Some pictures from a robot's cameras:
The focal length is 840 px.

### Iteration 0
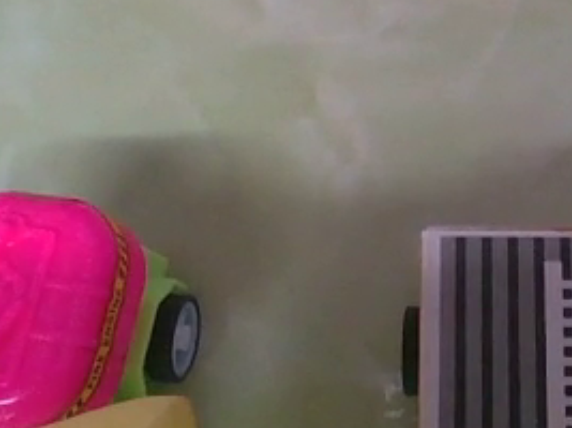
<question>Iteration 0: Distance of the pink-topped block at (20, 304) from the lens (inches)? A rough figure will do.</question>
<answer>Approx. 4 inches.</answer>

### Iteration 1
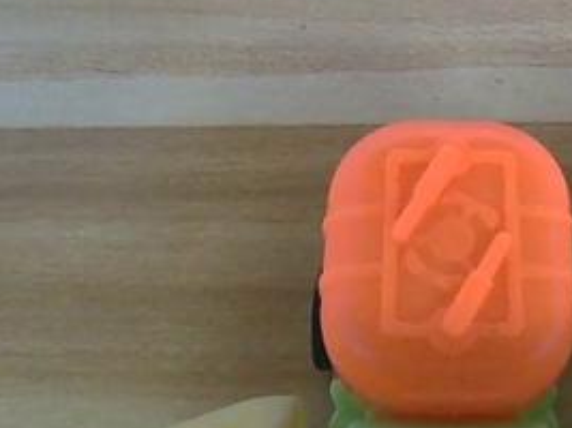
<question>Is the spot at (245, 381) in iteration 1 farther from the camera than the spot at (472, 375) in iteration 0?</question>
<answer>Yes.</answer>
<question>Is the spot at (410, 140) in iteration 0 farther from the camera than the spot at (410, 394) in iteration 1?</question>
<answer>Yes.</answer>
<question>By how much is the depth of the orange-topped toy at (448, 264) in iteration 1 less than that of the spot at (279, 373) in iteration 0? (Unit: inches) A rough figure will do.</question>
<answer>2 inches.</answer>
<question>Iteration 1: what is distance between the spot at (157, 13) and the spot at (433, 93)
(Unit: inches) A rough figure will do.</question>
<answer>Approx. 2 inches.</answer>
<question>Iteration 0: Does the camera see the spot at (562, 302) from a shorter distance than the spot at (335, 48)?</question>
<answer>Yes.</answer>
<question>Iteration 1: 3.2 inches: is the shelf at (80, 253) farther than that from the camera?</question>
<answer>Yes.</answer>
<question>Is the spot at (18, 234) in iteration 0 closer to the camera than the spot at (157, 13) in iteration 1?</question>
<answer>Yes.</answer>
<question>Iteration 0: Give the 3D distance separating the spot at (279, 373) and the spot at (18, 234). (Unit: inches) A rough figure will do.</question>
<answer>Approx. 2 inches.</answer>
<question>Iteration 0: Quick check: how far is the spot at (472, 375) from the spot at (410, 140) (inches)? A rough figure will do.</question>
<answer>Approx. 2 inches.</answer>
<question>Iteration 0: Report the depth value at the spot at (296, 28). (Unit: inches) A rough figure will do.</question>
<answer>Approx. 6 inches.</answer>
